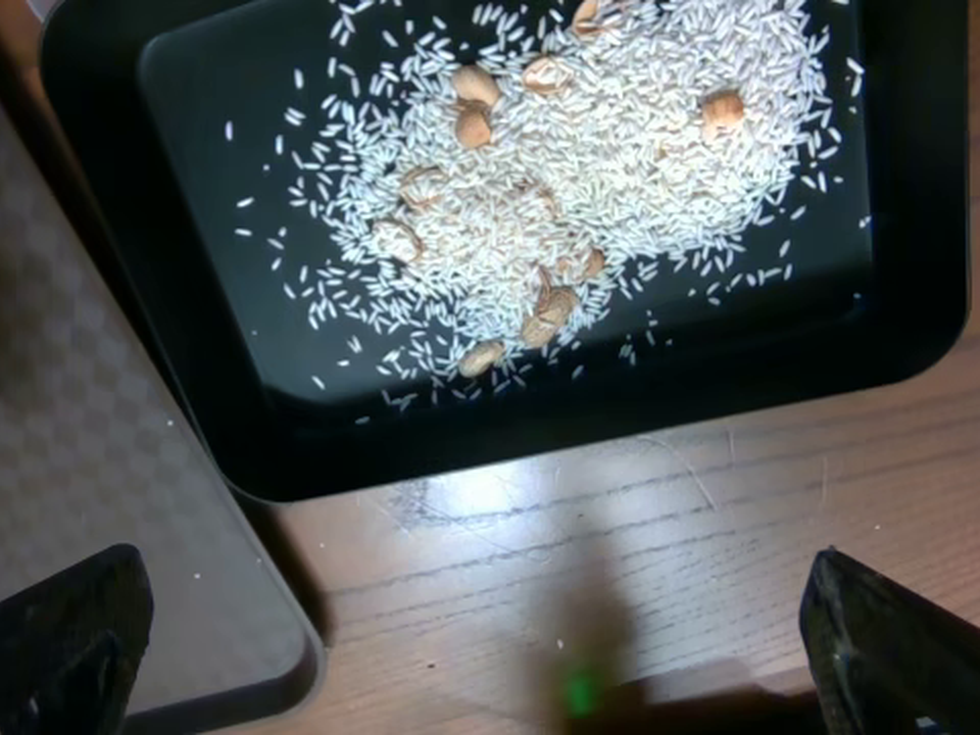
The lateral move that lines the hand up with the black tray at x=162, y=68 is 11 cm to the left.
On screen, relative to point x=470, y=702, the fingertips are higher.
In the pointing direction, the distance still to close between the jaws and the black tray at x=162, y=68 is 19 cm.
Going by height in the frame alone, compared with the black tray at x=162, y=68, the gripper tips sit lower.
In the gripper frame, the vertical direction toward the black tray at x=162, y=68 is up.
